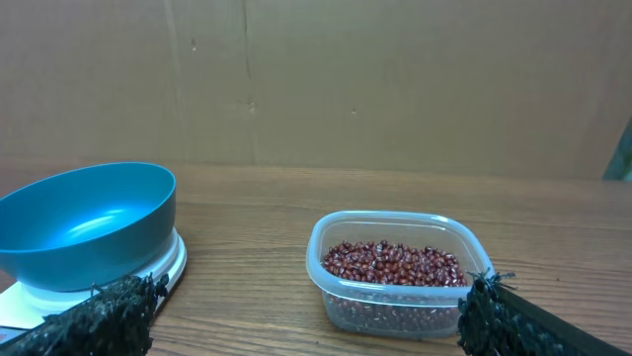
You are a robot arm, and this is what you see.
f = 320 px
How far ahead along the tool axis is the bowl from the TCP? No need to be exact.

Ignoring sideways offset, the bowl is ahead of the fingertips along the tool axis by 24 centimetres.

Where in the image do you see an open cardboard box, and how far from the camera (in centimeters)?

No open cardboard box in view, so I can't say.

